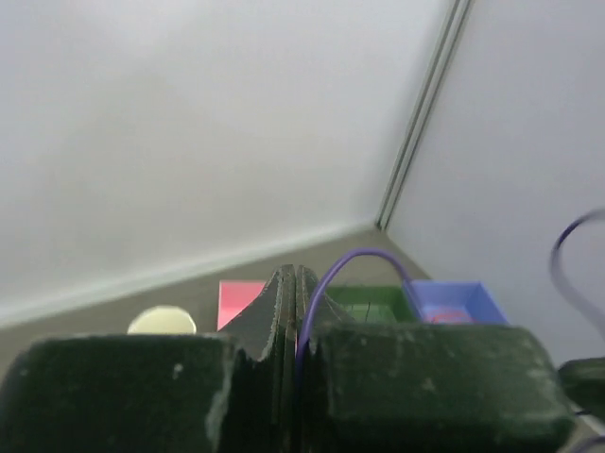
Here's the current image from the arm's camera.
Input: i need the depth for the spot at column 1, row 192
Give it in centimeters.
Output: 48.9 centimeters
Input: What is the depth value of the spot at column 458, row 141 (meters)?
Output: 0.754 meters
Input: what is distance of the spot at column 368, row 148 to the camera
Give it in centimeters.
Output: 80.2 centimeters
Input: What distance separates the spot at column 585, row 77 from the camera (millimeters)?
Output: 550 millimeters
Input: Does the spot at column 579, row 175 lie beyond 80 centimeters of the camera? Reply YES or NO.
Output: NO
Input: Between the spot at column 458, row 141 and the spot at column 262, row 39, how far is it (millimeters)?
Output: 441 millimeters
